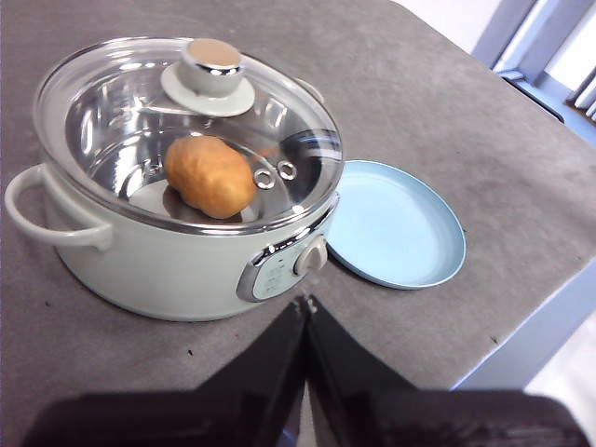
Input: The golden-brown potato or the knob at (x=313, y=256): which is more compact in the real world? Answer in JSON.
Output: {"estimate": "knob"}
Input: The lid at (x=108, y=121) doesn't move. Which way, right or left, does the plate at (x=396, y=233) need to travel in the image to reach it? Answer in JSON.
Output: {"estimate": "left"}
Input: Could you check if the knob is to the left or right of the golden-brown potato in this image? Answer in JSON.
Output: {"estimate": "right"}
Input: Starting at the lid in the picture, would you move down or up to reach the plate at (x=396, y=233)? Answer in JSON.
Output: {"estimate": "down"}
